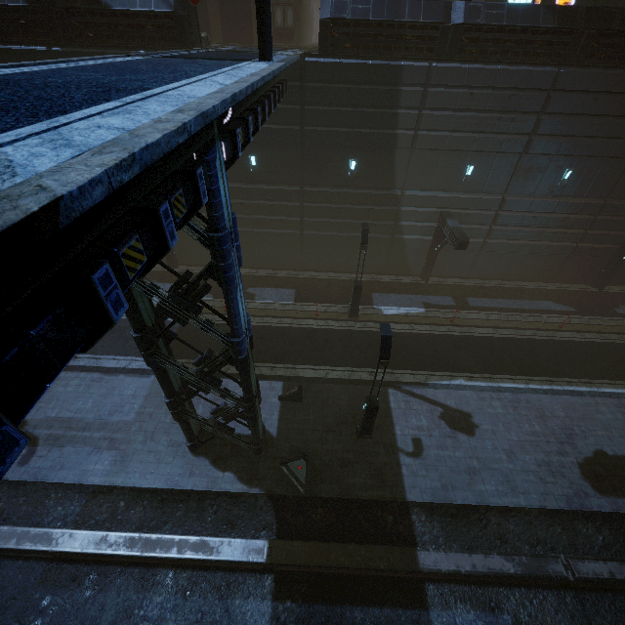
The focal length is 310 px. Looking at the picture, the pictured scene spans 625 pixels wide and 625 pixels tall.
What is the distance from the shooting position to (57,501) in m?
11.7

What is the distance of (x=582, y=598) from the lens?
1044 cm

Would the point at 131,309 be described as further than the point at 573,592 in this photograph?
No

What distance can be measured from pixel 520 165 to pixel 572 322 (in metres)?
10.1

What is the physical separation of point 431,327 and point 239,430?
12094 millimetres

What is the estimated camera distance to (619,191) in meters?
18.2

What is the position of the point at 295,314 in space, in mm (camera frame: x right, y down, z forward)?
(-1036, 148, 18938)

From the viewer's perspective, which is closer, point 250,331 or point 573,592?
point 250,331

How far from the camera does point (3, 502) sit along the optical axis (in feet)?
38.3

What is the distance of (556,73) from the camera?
576 inches

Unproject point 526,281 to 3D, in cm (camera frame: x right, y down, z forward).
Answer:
(1537, -221, 2241)

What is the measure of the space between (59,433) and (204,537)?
769cm

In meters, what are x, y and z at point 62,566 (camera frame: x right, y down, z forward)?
(-8.49, 8.66, 10.63)

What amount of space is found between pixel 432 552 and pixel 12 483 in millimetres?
15443

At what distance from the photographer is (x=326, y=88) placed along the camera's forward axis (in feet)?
50.3

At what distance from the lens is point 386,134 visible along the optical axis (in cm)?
1653

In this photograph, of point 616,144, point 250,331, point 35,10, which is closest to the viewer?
point 250,331

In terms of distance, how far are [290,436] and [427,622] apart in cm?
727

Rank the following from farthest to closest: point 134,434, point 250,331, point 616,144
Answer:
point 616,144, point 134,434, point 250,331

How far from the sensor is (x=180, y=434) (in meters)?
13.1

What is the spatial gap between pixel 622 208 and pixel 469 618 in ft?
74.2

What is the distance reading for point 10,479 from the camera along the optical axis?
38.1 ft

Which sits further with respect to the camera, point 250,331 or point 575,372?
point 575,372
